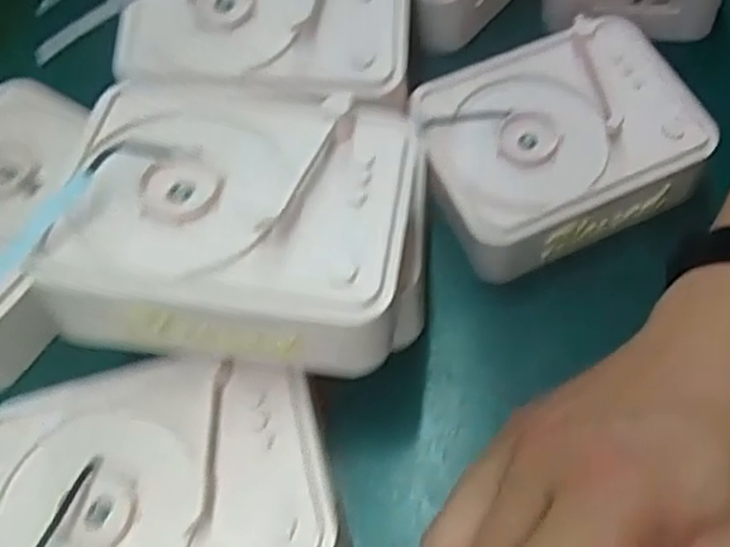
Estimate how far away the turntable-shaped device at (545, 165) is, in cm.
37.5
